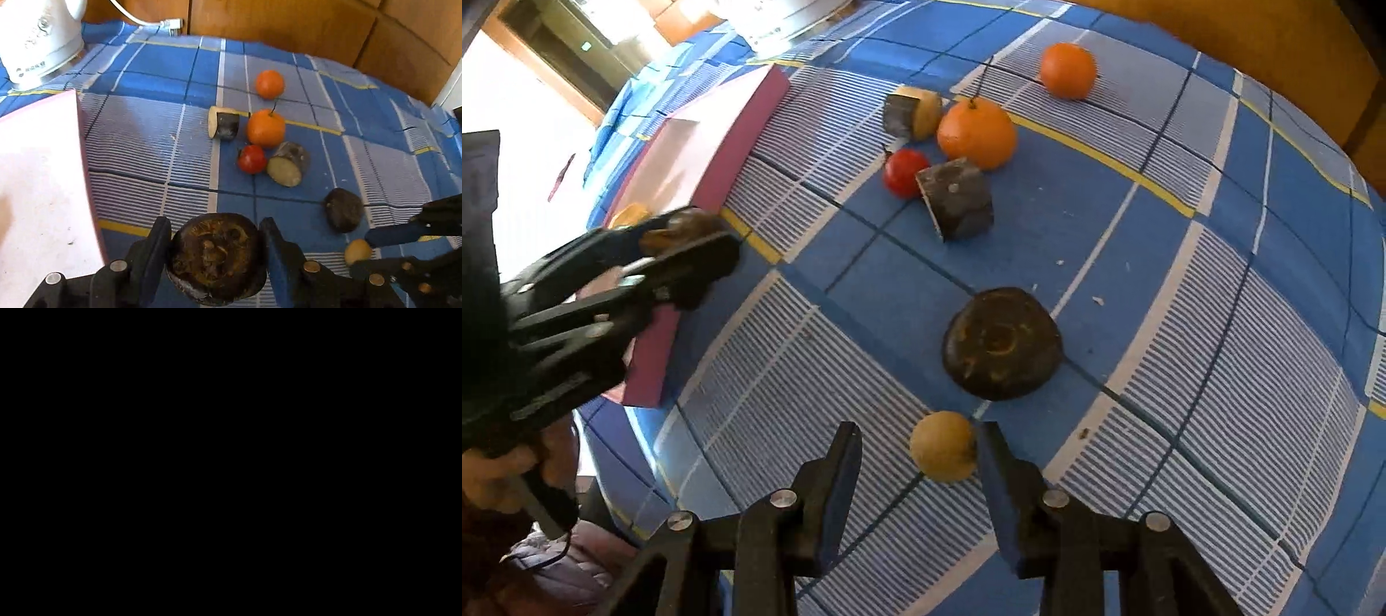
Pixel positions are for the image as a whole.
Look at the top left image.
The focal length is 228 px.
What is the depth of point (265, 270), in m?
0.097
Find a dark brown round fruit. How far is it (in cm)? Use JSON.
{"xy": [215, 261], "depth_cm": 8.9}
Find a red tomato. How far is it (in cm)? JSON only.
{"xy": [252, 159], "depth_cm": 19.7}
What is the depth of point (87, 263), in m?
0.134
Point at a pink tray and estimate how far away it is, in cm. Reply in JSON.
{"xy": [31, 170], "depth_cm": 16.8}
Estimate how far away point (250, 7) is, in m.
0.351
